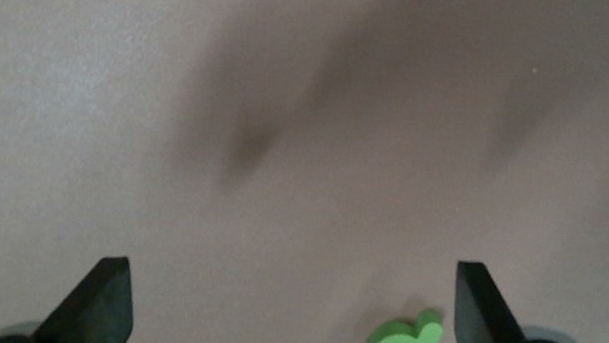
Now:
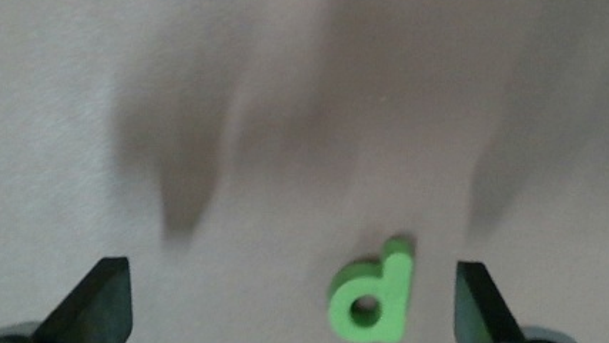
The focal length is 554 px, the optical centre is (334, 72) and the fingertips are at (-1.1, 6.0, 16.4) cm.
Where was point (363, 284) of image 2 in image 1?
[400, 339]
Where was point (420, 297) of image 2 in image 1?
out of view
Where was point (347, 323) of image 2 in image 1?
out of view
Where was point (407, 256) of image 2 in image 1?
[439, 326]
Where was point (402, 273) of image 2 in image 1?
[433, 338]
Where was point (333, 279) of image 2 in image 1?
[374, 330]
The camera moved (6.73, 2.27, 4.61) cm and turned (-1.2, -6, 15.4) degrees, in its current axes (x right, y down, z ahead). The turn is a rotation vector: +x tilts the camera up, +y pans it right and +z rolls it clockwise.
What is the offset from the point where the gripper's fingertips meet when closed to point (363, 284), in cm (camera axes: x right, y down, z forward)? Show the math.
Same point in image 1: (400, 339)
Lens distortion: small
Corrected for the turn = (400, 339) rotated by (1.2, 6, -15.4) degrees = (527, 296)
Parallax in x = 527 - 363 = 164 px
Pixels from centre = 527 - 334 = 193 px
Depth = (focal length * move right - pixels from centre * move ahead) / parallax = (554 * 6.73 - 193 * 4.61) / 164 = (3728.42 - 889.73) / 164 = 2838.69 / 164 = 17.3 cm
Right of the camera = (x - centre x) * depth / focal length = (363 - 334) * 17.3 / 554 = 0.9 cm
Down from the camera = (y - centre y) * depth / focal length = (284 - 72) * 17.3 / 554 = 6.6 cm
From the fingertips = (right, down, depth) - fingertips = (0.9, 6.6, 17.3) - (-1.1, 6.0, 16.4) = (2.0, 0.6, 0.9) cm
Between the fingers? maybe
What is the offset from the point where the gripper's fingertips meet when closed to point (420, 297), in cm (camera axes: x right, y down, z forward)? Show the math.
Same point in image 1: out of view, so can't triangulate
Depth ~ 18.0 cm
Right of the camera = (x - centre x) * depth / focal length = (420 - 334) * 18.0 / 554 = 2.8 cm
Down from the camera = (y - centre y) * depth / focal length = (297 - 72) * 18.0 / 554 = 7.3 cm
From the fingertips = (right, down, depth) - fingertips = (2.8, 7.3, 18.0) - (-1.1, 6.0, 16.4) = (3.9, 1.3, 1.6) cm
Between the fingers? maybe
